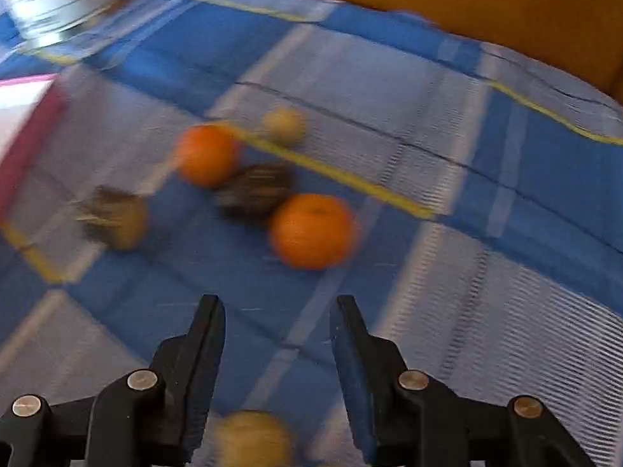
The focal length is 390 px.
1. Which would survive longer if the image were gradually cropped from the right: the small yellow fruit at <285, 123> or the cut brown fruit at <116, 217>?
The cut brown fruit
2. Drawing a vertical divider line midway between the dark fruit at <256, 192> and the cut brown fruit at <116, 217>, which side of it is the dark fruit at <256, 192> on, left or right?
Right
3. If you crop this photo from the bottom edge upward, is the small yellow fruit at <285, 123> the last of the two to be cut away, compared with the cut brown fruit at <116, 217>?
Yes
